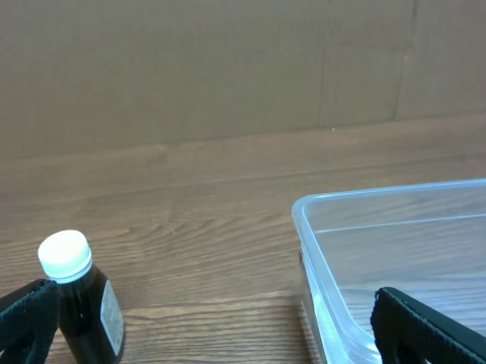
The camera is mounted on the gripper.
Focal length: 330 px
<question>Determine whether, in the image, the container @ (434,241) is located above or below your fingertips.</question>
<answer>above</answer>
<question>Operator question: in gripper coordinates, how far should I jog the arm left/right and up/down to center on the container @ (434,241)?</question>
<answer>192 millimeters right; 98 millimeters down</answer>
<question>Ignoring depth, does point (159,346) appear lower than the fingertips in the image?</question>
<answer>yes</answer>
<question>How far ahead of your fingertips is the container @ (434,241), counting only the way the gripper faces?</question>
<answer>~163 millimeters</answer>
